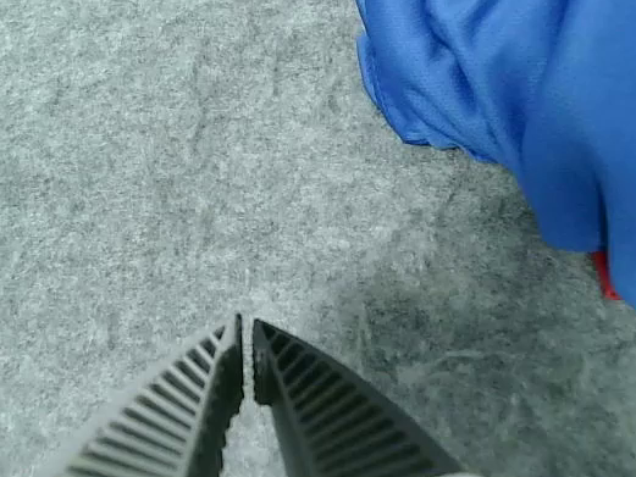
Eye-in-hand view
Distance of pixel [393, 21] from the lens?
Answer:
roughly 149 millimetres
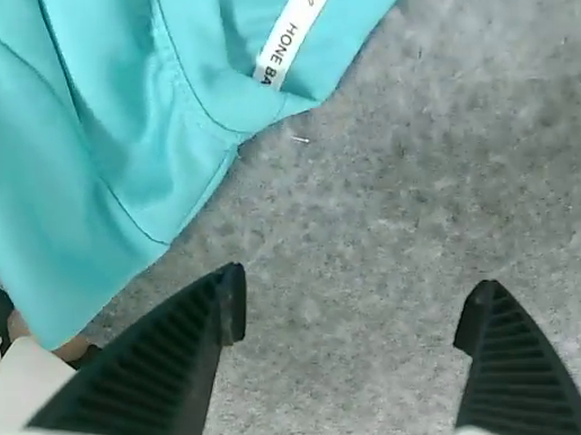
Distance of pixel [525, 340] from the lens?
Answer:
roughly 102 millimetres
